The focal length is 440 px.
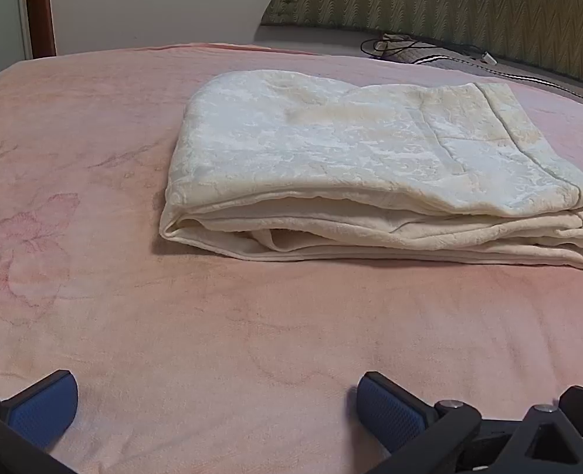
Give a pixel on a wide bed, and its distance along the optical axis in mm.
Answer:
[53,292], 176 mm

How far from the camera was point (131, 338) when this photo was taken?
0.528 ft

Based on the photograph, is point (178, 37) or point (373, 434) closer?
point (373, 434)

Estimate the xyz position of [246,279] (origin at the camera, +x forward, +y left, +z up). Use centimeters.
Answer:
(19.8, 2.0, -1.9)

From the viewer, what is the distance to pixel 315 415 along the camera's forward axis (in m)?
0.140

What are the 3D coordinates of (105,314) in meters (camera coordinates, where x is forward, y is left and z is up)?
(0.171, 0.078, -0.032)

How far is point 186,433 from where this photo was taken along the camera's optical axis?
0.129 metres

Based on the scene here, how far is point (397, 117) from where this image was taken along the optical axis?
0.329 metres

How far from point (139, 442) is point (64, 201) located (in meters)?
0.176

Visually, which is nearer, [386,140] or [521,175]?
[521,175]

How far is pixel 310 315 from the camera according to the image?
18.2 cm

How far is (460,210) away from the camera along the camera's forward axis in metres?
0.208

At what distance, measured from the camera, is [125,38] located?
4.294 ft

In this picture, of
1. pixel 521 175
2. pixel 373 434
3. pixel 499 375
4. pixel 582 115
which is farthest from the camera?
pixel 582 115

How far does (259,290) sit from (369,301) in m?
0.050

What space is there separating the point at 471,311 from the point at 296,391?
9.6 cm

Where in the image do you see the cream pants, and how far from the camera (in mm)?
[380,174], 206 mm

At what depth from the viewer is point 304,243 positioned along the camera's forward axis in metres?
0.214

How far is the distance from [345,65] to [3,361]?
61.9 cm
